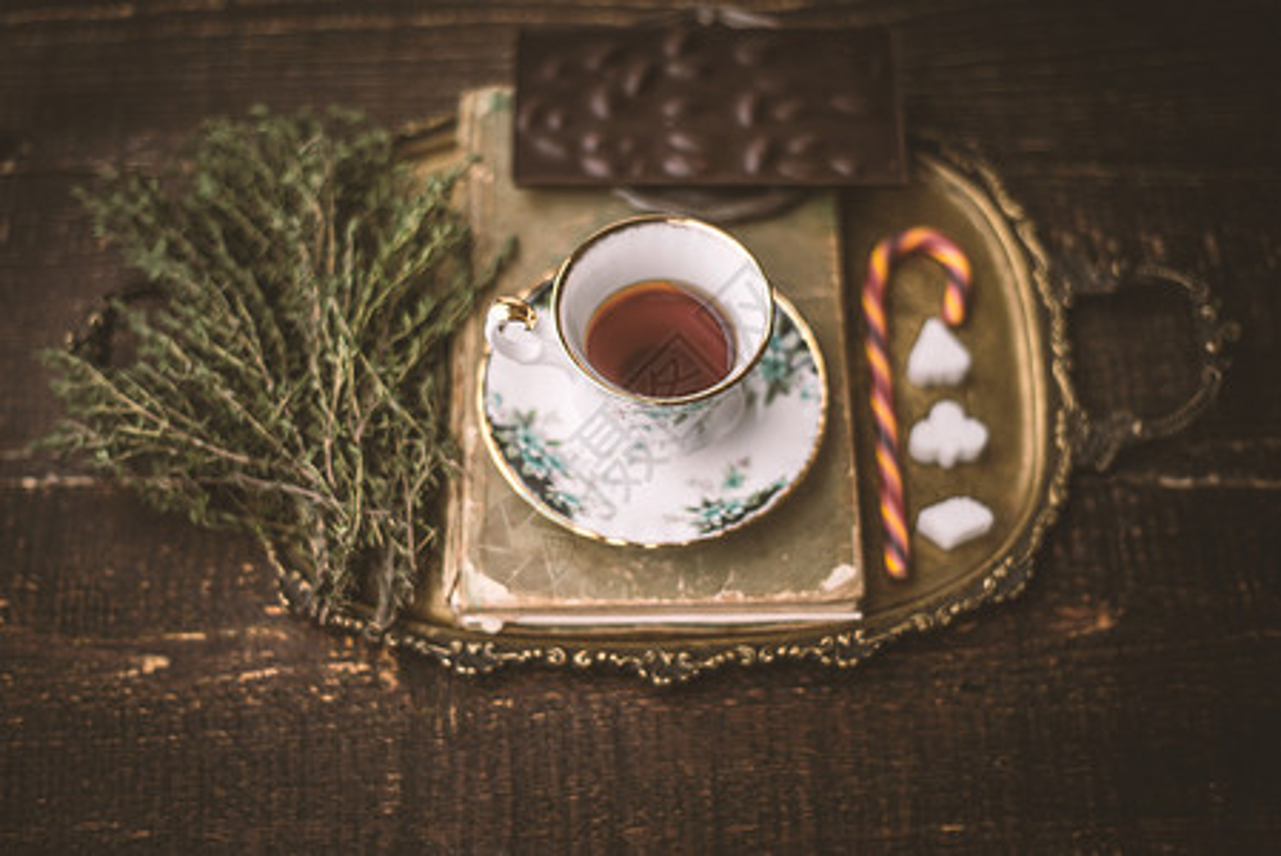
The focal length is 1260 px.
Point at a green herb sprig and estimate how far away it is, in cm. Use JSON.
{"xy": [286, 349], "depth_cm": 51.8}
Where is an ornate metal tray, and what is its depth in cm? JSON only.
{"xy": [1005, 480], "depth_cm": 52.7}
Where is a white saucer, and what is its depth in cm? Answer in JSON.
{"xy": [646, 475], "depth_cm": 50.2}
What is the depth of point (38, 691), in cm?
51.1
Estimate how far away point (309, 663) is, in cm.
51.2
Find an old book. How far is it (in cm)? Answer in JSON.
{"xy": [617, 574], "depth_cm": 50.3}
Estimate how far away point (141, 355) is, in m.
0.54
